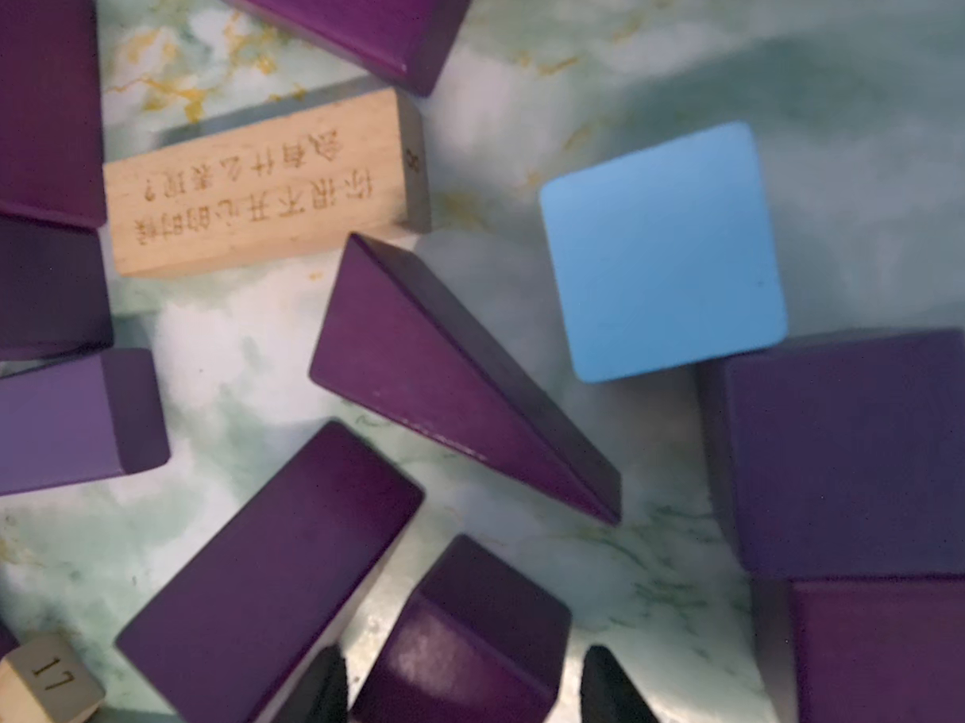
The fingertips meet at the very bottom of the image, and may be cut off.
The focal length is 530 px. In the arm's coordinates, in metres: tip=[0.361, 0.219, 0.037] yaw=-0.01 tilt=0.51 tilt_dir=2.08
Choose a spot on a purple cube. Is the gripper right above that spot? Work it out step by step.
Purple cube: at (465, 667)
Spot straight below the gripper: (452, 676)
Gap right in the image: about 0.004 m
Gap up in the image: about 0.004 m
Image right, in the arm's axes = (cos(yaw), sin(yaw)) = (cos(-0.01), sin(-0.01)) = (1.000, -0.010)
Image up, in the arm's axes = (-sin(yaw), cos(yaw)) = (0.010, 1.000)
Move = gap right * image right + gap up * image up = 0.004 * (1.000, -0.010) + 0.004 * (0.010, 1.000) = (0.004, 0.004) m
New position = tip + move = (0.361, 0.219) + (0.004, 0.004) = (0.365, 0.223) m
Length of the move = sqrt(0.004^2 + 0.004^2) = 0.006 m
Lined up (within 0.02 m)? 0.006 < 0.02, so yes
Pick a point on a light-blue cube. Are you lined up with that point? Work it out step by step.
Light-blue cube: at (665, 250)
Spot straight below the gripper: (452, 676)
Gap right in the image: about 0.034 m
Gap up in the image: about 0.068 m
Image right, in the arm's axes = (cos(yaw), sin(yaw)) = (cos(-0.01), sin(-0.01)) = (1.000, -0.010)
Image up, in the arm's axes = (-sin(yaw), cos(yaw)) = (0.010, 1.000)
Move = gap right * image right + gap up * image up = 0.034 * (1.000, -0.010) + 0.068 * (0.010, 1.000) = (0.035, 0.068) m
New position = tip + move = (0.361, 0.219) + (0.035, 0.068) = (0.396, 0.287) m
Length of the move = sqrt(0.035^2 + 0.068^2) = 0.076 m
Lined up (within 0.02 m)? 0.076 >= 0.02, so no
